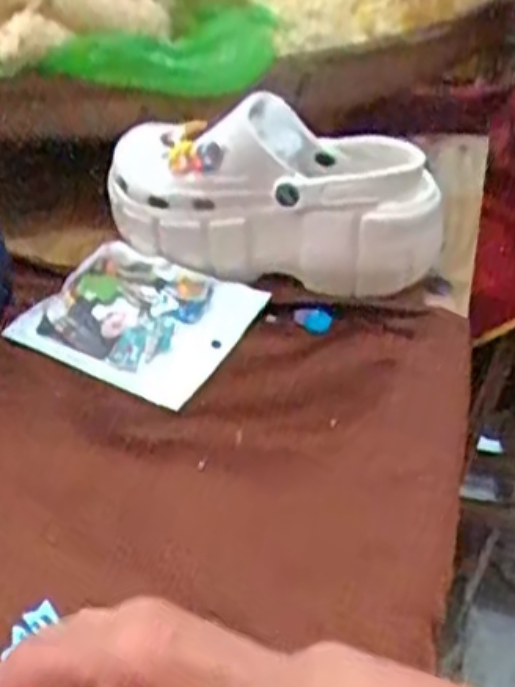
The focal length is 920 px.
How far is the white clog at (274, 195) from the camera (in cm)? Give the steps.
Opposite edges: (110, 164), (443, 219)
True size ≈ 23.4 cm
Size in the image = sqrt((443 - 110)^2 + (219 - 164)^2) = 338 px
Distance = focal length * true size / size in the image = 920 * 23.4 / 338 = 63.7 cm
